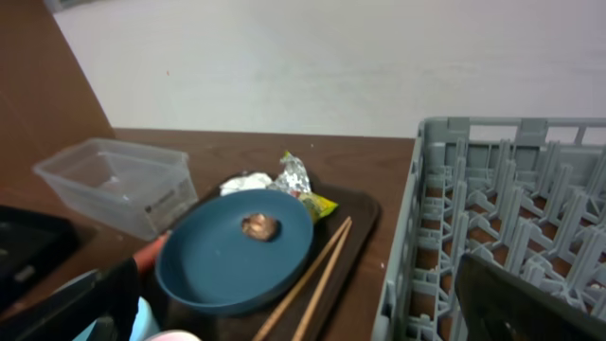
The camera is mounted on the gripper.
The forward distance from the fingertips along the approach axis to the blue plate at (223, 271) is 244 mm.
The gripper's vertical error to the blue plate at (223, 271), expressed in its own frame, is 224 mm down.
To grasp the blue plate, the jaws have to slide left.
